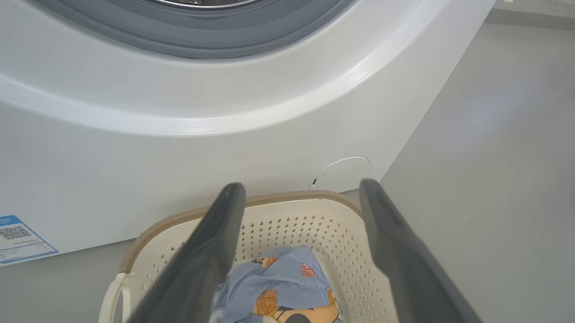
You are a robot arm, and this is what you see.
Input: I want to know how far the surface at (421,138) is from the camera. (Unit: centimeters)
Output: 67.4 centimeters or so.
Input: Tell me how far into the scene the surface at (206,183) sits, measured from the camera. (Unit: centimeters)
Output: It's about 37.1 centimeters away.
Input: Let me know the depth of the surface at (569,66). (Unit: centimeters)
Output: Looks like 109.5 centimeters.
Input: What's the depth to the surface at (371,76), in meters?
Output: Somewhere near 0.307 meters.
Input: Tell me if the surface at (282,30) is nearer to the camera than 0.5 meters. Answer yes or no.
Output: yes
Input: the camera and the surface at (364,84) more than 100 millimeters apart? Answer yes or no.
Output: yes
